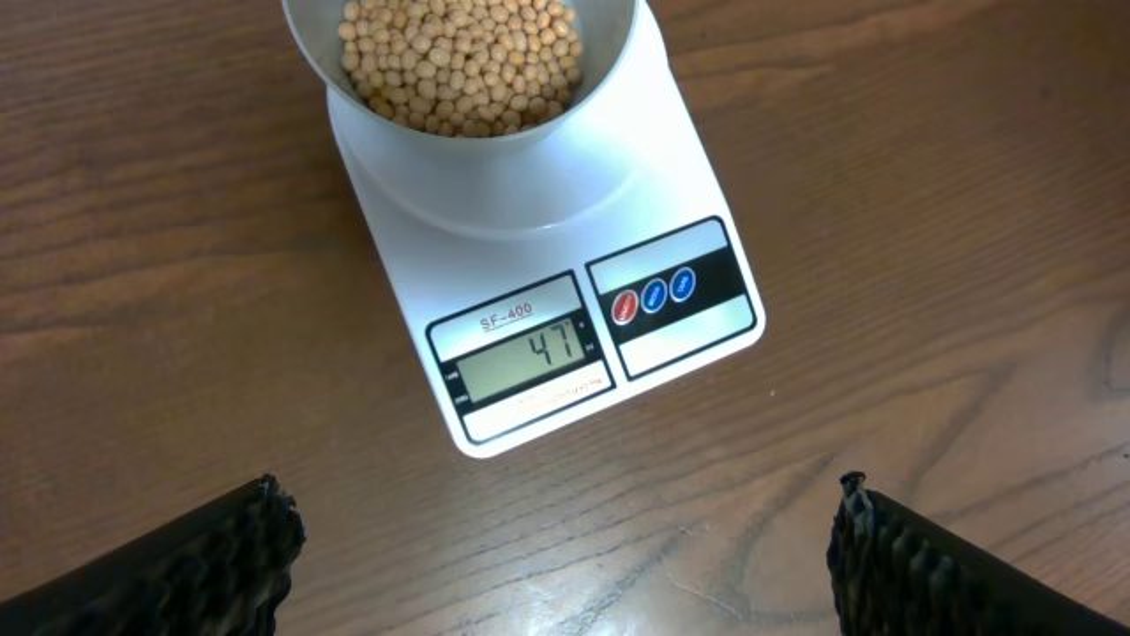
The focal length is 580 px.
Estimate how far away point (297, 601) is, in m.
0.240
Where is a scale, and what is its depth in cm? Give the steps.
Position in the image: (555, 232)
Edge pixels: (373, 234), (686, 113)
Apparent span = √((686 − 373)² + (234 − 113)²) = 336 px
True span ≈ 15.0 cm
Distance = focal length × true span / apparent span = 580 × 15.0 / 336 = 25.9 cm
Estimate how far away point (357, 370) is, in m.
0.253
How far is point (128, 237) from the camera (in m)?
0.246
